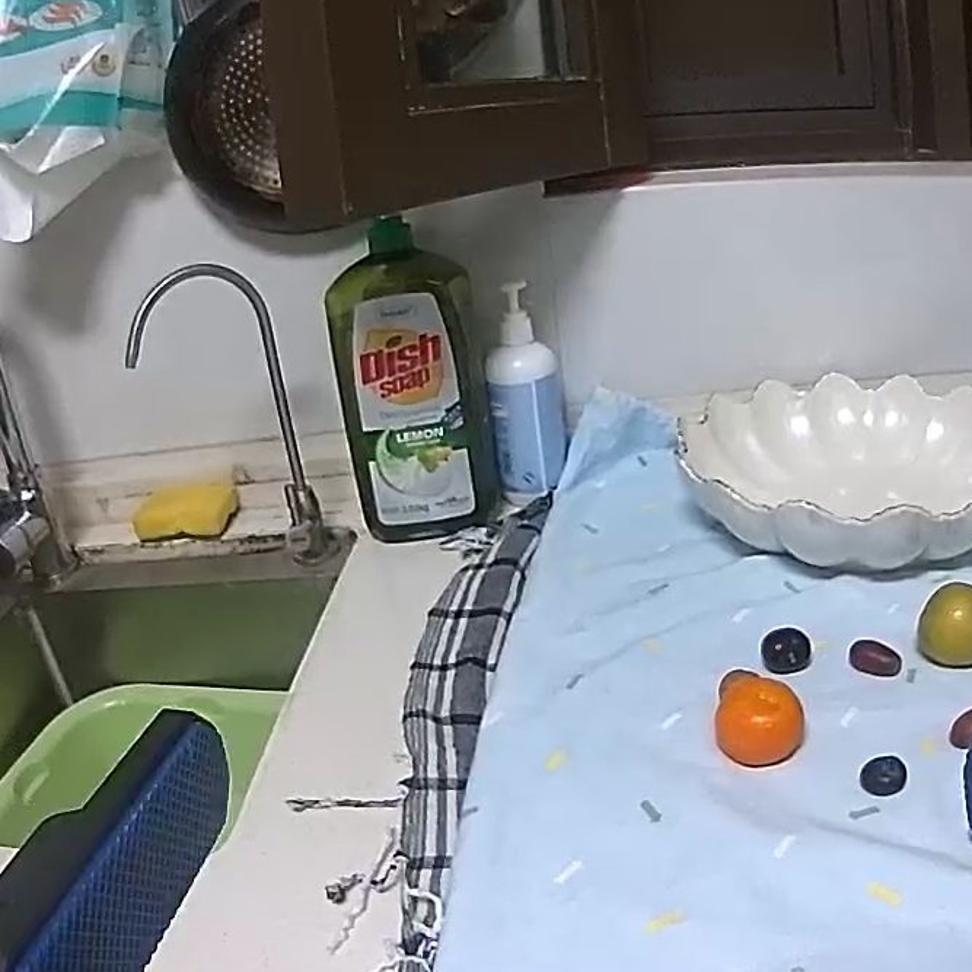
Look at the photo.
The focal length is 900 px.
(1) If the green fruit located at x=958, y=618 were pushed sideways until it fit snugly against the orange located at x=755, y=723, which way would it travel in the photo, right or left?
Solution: left
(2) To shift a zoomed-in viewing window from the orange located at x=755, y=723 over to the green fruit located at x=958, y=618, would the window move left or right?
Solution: right
